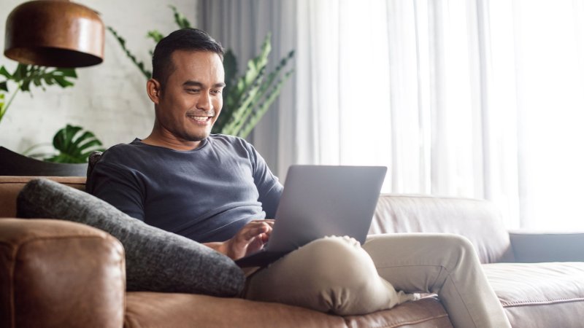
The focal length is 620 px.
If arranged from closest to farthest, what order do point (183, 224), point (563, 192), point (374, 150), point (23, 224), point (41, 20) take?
point (23, 224)
point (183, 224)
point (41, 20)
point (563, 192)
point (374, 150)

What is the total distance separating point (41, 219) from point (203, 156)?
2.55ft

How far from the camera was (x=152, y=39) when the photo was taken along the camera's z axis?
450 cm

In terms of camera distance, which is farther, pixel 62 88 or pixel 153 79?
pixel 62 88

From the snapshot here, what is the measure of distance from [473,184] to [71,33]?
6.57ft

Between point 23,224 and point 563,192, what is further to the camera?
point 563,192

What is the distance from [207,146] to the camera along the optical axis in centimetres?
180

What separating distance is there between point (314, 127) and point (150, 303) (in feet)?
9.51

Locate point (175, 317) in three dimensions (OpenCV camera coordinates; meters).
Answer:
(-0.20, 0.26, 1.04)

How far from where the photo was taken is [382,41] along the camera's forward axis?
3.53 metres

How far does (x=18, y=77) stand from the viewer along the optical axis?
11.1ft

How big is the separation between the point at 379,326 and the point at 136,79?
352 centimetres

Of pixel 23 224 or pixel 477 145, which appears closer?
pixel 23 224

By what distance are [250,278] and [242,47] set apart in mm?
3192

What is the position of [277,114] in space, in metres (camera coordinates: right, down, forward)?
(-0.10, -0.33, 4.18)

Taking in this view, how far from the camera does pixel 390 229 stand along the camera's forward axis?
234cm

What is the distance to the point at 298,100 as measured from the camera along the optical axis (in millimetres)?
3982

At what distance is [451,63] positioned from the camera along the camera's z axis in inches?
125

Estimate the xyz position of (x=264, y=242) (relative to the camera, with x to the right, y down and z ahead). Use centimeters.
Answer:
(-7, 19, 147)

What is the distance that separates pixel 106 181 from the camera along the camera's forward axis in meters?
1.52

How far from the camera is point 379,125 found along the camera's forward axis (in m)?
3.53

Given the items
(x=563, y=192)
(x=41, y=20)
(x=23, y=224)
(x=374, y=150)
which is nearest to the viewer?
(x=23, y=224)

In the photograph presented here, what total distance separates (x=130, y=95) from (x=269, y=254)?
10.9 feet
